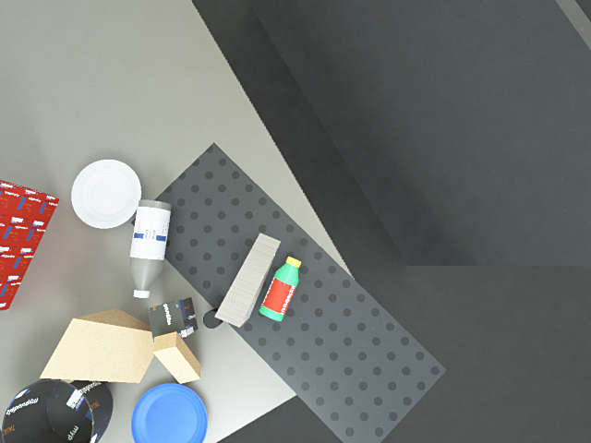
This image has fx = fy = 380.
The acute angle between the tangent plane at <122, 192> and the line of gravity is 90°.
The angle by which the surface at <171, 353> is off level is 48°.
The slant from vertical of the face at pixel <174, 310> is 90°.
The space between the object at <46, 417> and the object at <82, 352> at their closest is 1.1cm.
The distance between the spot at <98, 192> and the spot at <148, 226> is 17.4cm.
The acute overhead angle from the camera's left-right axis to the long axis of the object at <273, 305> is 66°.
